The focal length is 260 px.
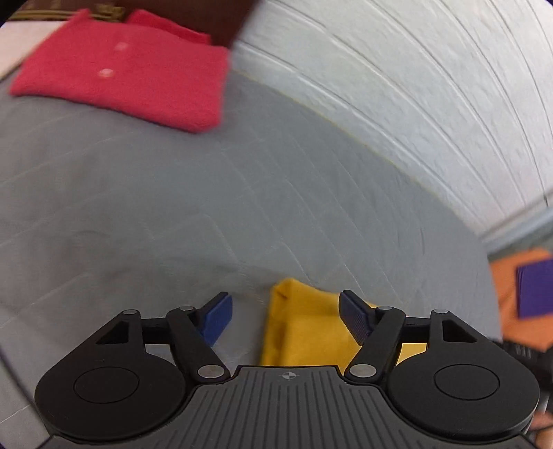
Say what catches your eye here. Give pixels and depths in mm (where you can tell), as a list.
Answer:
- grey quilted bed cover (145,207): 155 mm
- yellow garment (304,331)
- white brick-pattern wall (414,103): 337 mm
- dark headboard (194,13)
- folded red garment (131,76): 171 mm

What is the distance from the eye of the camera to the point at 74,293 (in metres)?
0.107

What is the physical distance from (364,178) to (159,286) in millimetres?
274

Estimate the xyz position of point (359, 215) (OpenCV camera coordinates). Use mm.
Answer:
(81, -20, 277)

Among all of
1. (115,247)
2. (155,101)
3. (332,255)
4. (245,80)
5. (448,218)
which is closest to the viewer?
(115,247)

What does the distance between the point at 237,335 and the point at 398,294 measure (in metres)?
0.183

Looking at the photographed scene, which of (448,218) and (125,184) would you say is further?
(448,218)

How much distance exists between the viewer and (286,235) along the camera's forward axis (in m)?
0.209

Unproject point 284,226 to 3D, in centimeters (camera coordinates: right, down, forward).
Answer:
(-0.1, -0.5, 21.2)

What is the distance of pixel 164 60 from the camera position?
19.4 cm

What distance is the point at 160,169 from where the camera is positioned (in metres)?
0.173

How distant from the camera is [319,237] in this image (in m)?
0.228

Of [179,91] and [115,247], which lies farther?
[179,91]

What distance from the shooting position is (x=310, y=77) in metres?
0.321

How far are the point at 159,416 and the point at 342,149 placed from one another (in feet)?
1.114

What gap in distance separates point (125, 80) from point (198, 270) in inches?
7.18

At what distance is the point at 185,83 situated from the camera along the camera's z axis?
7.56 inches

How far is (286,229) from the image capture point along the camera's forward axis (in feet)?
0.693
